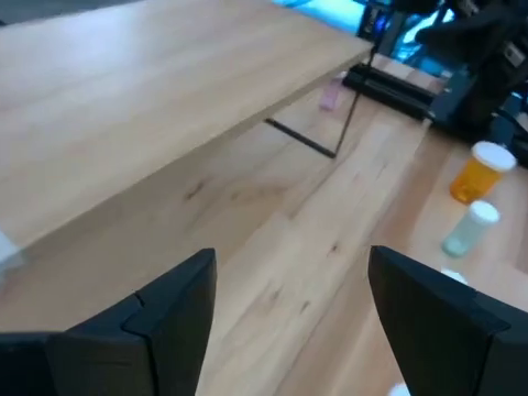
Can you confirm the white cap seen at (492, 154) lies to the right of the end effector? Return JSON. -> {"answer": true}
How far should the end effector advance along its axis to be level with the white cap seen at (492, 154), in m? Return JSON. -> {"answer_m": 0.305}
